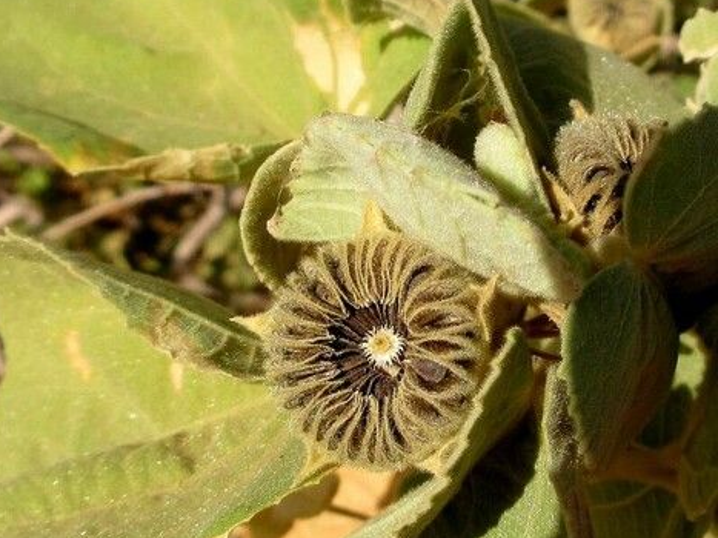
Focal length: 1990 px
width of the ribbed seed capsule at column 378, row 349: 1.7 cm
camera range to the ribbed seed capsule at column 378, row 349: 14.1 cm
